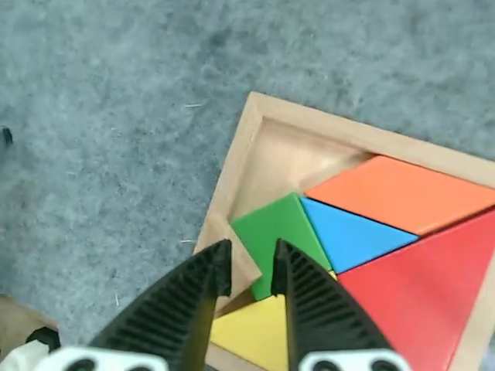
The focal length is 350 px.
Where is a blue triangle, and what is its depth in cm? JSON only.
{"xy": [353, 239], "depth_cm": 14.0}
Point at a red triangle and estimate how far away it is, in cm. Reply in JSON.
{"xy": [418, 290], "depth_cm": 13.2}
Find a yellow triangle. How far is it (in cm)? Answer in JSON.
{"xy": [251, 331], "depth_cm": 14.9}
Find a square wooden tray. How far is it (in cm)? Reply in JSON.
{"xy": [289, 146], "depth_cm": 15.6}
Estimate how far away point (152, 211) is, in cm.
17.5
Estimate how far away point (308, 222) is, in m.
0.145
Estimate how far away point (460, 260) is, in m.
0.129
